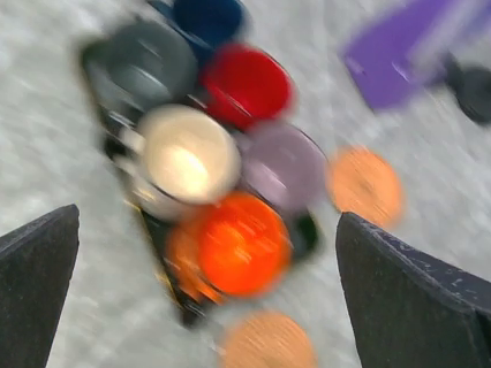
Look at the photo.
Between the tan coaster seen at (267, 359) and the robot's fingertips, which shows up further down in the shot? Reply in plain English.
The tan coaster seen at (267, 359) is further down in the shot.
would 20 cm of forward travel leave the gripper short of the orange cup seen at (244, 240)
no
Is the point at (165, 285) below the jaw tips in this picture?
Yes.
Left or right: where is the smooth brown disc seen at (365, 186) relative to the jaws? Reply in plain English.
Right, that's it.
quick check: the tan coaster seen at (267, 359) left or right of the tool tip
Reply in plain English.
Right, no doubt.
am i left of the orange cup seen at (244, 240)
yes
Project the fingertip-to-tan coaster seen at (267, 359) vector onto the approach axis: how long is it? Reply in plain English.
5.2 cm from the fingertips.
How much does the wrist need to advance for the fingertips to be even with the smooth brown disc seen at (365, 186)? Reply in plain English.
25.4 cm.
